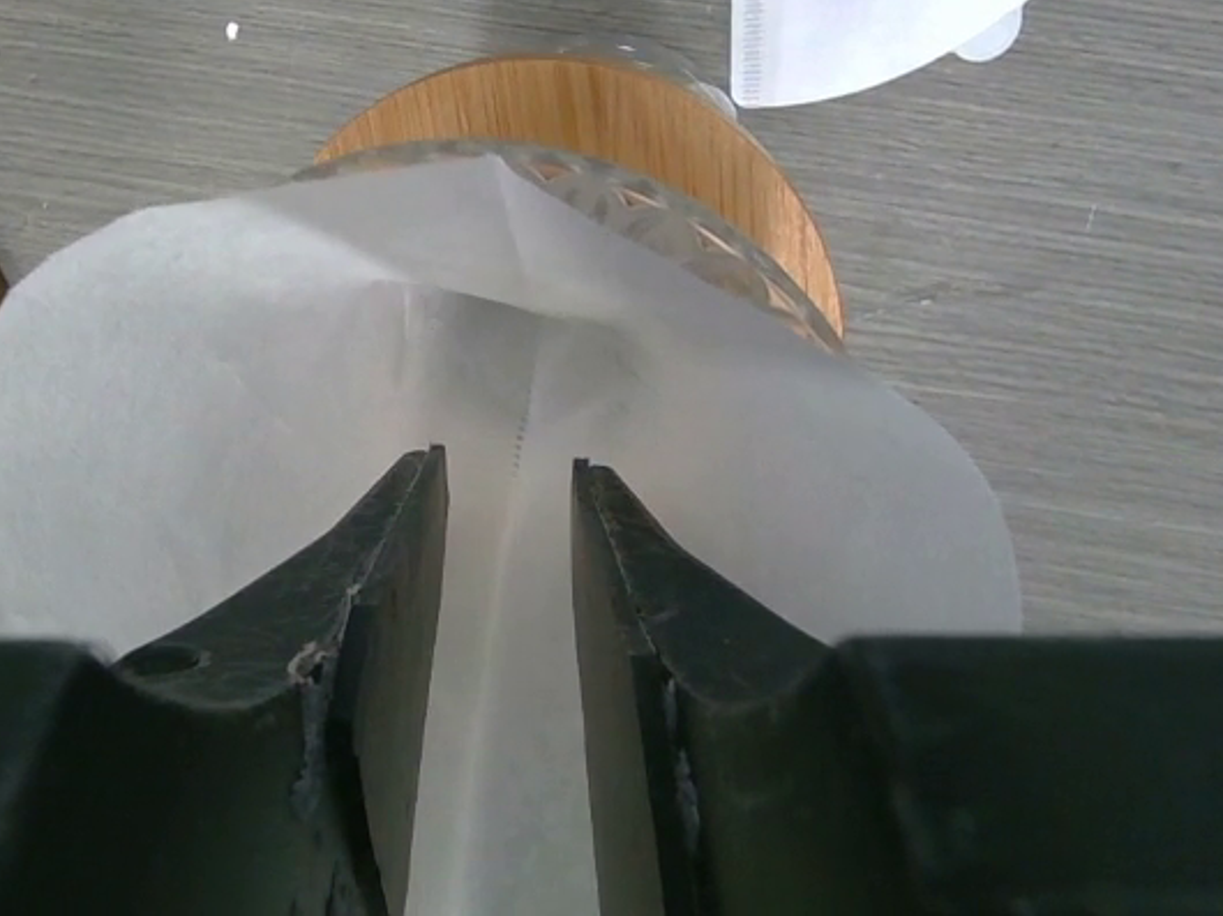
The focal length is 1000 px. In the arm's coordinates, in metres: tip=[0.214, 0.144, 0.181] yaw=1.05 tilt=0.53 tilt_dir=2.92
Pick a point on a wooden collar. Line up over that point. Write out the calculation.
Wooden collar: at (695, 155)
Where the gripper would land: (523, 425)
Error right in the image ≈ 0.025 m
Error up in the image ≈ 0.044 m
Image right, in the arm's axes = (cos(yaw), sin(yaw)) = (cos(1.05), sin(1.05)) = (0.498, 0.867)
Image up, in the arm's axes = (-sin(yaw), cos(yaw)) = (-0.867, 0.498)
Move = error right × image right + error up × image up = 0.025 × (0.498, 0.867) + 0.044 × (-0.867, 0.498) = (-0.026, 0.044) m
Goal = tip + move = (0.214, 0.144) + (-0.026, 0.044) = (0.188, 0.188) m
Distance to move = √((-0.026)² + 0.044²) = 0.051 m
Lined up before moving (within 0.02 m)? 0.051 ≥ 0.02, so no
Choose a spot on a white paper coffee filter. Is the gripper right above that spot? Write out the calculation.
White paper coffee filter: at (231, 409)
Where the gripper would land: (523, 425)
Error right in the image ≈ -0.026 m
Error up in the image ≈ 0.023 m
Image right, in the arm's axes = (cos(yaw), sin(yaw)) = (cos(1.05), sin(1.05)) = (0.498, 0.867)
Image up, in the arm's axes = (-sin(yaw), cos(yaw)) = (-0.867, 0.498)
Move = error right × image right + error up × image up = -0.026 × (0.498, 0.867) + 0.023 × (-0.867, 0.498) = (-0.033, -0.011) m
Goal = tip + move = (0.214, 0.144) + (-0.033, -0.011) = (0.181, 0.133) m
Distance to move = √((-0.033)² + (-0.011)²) = 0.035 m
Lined up (within 0.02 m)? 0.035 ≥ 0.02, so no
